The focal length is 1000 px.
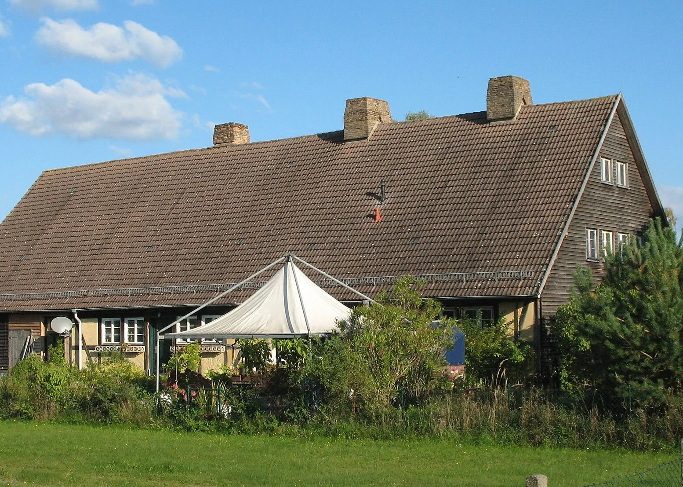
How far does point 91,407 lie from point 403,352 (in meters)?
7.51

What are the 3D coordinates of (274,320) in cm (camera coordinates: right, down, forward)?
(-153, 176, 2276)

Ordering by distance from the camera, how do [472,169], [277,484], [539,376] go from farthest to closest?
[472,169] > [539,376] > [277,484]

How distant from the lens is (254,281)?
103 ft

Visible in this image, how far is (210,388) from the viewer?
2234 cm

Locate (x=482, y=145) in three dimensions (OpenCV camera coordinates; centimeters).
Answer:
(456, -316, 3273)

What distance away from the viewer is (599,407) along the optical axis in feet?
59.4

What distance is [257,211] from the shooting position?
114 ft

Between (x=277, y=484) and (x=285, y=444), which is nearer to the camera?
(x=277, y=484)

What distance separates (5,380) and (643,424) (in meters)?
15.3

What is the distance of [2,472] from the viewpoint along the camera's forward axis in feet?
51.9

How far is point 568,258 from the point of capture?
94.9 ft

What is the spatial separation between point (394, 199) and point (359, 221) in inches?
52.3

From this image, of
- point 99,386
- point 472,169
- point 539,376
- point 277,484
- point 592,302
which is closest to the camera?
point 277,484

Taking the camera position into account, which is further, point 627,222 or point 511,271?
point 627,222

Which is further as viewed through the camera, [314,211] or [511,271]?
[314,211]

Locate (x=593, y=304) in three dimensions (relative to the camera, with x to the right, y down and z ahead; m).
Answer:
(4.46, 1.08, 17.86)

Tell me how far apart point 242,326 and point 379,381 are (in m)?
4.31

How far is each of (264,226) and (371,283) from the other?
19.6 ft

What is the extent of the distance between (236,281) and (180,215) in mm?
5760

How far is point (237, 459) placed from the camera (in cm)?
1672

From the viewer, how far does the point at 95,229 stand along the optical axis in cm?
3788

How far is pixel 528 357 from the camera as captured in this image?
2599 cm
